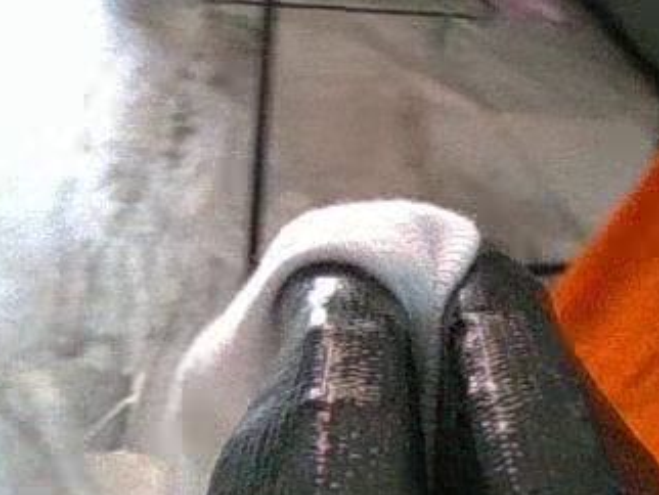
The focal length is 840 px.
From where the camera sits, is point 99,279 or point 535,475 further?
point 99,279

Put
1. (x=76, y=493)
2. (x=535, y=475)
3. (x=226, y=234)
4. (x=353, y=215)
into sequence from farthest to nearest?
(x=226, y=234), (x=76, y=493), (x=353, y=215), (x=535, y=475)

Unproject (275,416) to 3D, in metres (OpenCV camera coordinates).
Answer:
(-0.004, 0.014, 0.070)

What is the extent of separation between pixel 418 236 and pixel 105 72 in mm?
1247

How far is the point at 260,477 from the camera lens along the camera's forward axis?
65mm

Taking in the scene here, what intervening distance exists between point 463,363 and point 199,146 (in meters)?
1.15

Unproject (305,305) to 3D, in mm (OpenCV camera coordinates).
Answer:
(-2, 6, 82)

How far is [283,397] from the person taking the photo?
7.1 cm

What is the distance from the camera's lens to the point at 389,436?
66 mm

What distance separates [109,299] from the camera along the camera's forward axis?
38.57 inches

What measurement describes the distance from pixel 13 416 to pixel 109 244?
0.831 ft

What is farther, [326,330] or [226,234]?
[226,234]

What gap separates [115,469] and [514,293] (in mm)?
834

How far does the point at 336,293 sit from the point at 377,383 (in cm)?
1.3

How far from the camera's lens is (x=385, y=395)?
7.0cm

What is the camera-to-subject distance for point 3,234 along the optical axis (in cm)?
101.0

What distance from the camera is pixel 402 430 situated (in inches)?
2.66

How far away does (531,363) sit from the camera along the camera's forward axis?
6.9cm

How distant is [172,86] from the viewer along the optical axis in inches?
49.86

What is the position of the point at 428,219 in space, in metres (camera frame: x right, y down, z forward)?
(0.011, -0.003, 0.090)

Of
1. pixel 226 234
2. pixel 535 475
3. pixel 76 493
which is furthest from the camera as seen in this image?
pixel 226 234

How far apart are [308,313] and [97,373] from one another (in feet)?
2.89
